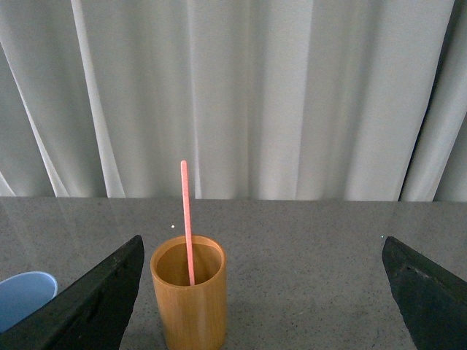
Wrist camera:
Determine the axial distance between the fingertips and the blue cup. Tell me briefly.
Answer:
Around 140 millimetres to go.
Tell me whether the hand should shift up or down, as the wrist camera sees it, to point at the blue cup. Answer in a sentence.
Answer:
The answer is down.
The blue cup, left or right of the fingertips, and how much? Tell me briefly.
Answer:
From here, 244 millimetres to the left.
